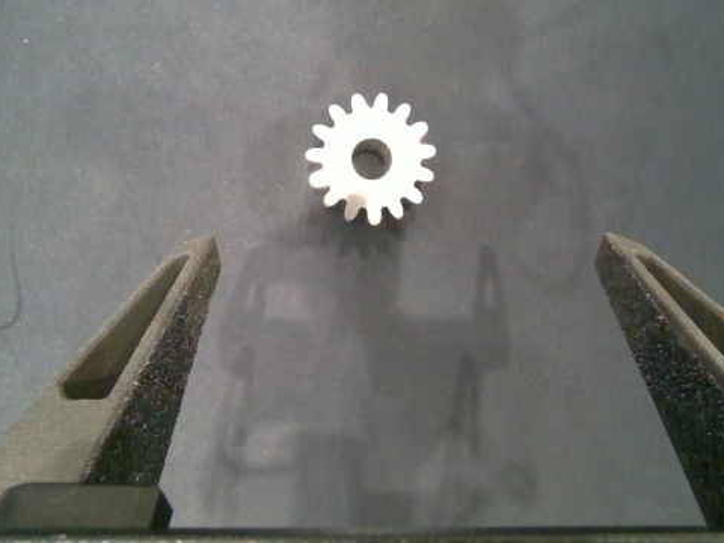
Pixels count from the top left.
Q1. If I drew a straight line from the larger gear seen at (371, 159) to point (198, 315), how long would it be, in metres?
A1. 0.118

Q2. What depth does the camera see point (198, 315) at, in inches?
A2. 4.5

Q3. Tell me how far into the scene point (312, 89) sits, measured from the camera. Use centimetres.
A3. 21.3

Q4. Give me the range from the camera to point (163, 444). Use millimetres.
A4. 93

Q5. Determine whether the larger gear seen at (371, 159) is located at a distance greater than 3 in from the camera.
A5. Yes

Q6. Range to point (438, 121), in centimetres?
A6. 21.9

